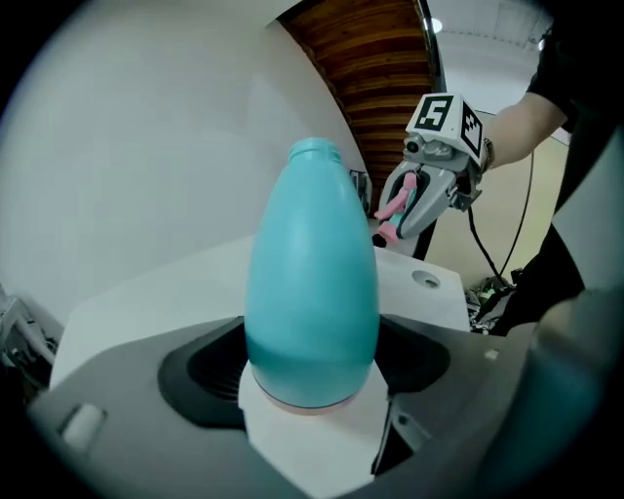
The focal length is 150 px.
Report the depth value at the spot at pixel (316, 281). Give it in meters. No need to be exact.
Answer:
Roughly 0.07m from the viewpoint.
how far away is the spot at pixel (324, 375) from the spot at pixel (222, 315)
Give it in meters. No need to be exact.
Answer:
Around 0.20m, point to point.
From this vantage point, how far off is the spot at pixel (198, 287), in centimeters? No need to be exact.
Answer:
I'd estimate 24cm.
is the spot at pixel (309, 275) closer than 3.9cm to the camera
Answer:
no
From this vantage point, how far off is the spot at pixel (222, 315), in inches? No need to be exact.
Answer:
Looks like 8in.
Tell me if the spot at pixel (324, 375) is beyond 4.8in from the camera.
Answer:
no
